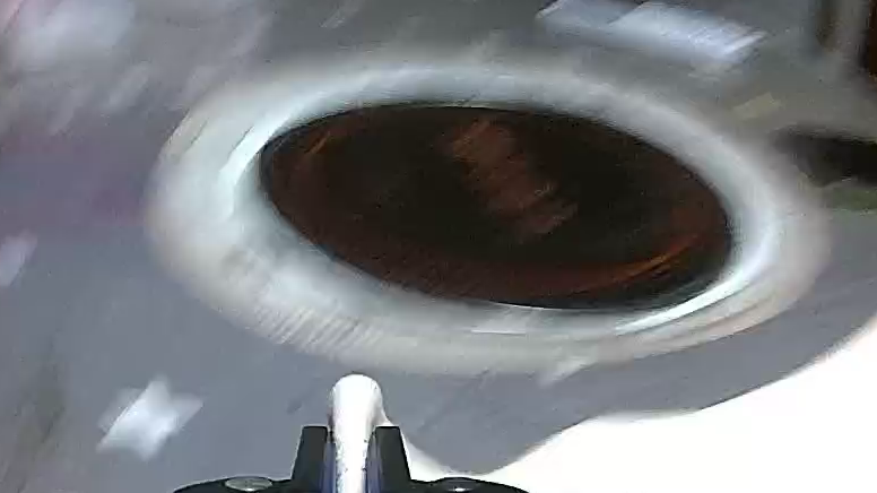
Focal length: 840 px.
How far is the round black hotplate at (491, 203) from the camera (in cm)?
38.5
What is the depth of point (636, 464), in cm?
21.7
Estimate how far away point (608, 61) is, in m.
0.55
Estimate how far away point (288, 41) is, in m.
0.56
